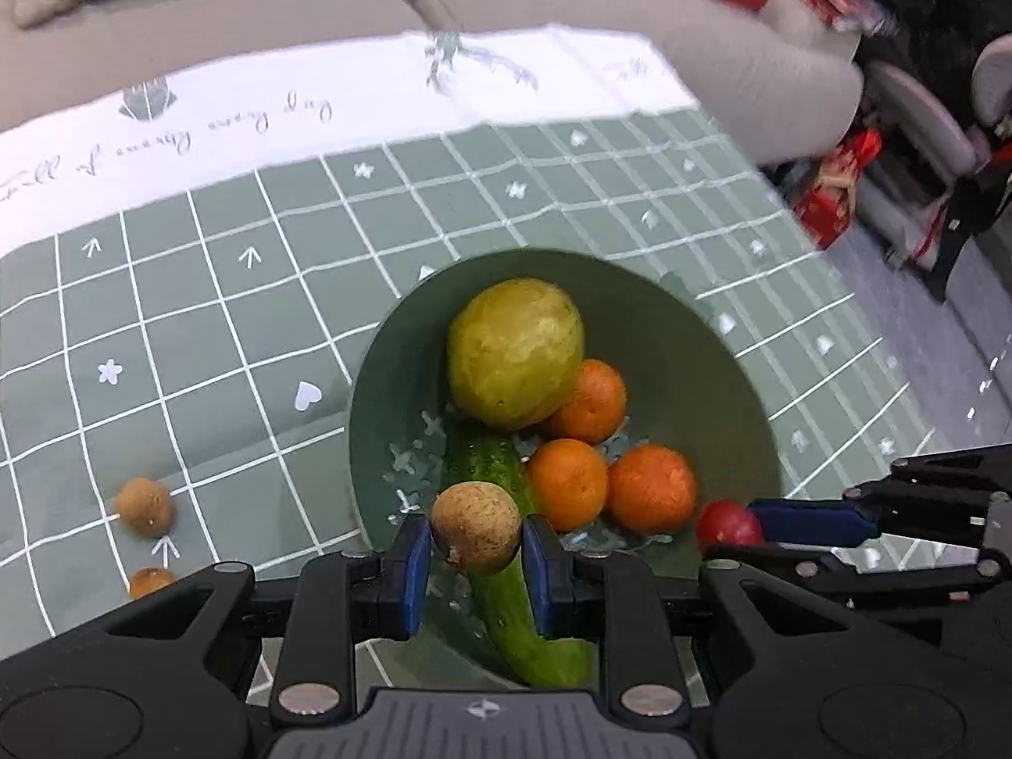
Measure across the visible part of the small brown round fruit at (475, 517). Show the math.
True size ~ 2.4 cm
Opposite edges: (475, 481), (475, 573)
Size in the image = 573 - 481 = 92 px
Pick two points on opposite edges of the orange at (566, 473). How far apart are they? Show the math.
True size ~ 4.3 cm
Opposite edges: (552, 440), (588, 522)
Size in the image = sqrt((588 - 552)**2 + (522 - 440)**2) = 90 px
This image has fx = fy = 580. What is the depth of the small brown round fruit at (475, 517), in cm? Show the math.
Distance = focal length * true size / size in the image = 580 * 2.4 / 92 = 15.1 cm
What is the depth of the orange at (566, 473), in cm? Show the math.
Distance = focal length * true size / size in the image = 580 * 4.3 / 90 = 27.7 cm
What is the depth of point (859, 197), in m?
1.26
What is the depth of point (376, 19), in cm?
48.4
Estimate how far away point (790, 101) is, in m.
0.85
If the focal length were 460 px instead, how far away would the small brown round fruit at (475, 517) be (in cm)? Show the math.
Distance = focal length * true size / size in the image = 460 * 2.4 / 92 = 12.0 cm
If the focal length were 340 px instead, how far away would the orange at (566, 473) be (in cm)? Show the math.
Distance = focal length * true size / size in the image = 340 * 4.3 / 90 = 16.2 cm
